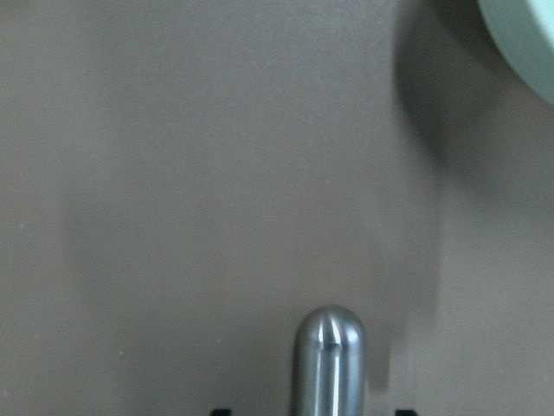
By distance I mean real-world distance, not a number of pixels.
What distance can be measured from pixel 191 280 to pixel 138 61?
0.085 m

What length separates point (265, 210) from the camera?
156 millimetres

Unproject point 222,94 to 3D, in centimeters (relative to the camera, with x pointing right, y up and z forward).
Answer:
(-2.1, 4.2, 15.0)

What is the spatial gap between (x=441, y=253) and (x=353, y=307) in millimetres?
41

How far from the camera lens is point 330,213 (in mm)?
156

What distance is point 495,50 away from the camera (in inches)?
5.87

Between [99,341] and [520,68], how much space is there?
0.178m

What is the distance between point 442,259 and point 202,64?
0.119 metres

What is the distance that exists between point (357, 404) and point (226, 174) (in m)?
0.099

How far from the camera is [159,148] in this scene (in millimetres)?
153

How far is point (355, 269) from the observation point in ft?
0.521

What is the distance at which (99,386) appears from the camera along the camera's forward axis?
16.4 cm

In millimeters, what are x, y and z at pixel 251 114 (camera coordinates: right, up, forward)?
(-10, 35, 151)

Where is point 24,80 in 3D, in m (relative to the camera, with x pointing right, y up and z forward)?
(-0.095, 0.047, 0.149)

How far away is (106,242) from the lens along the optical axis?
157 mm

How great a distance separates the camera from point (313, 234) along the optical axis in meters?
0.157

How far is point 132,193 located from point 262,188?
50mm

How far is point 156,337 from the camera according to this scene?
0.161 meters
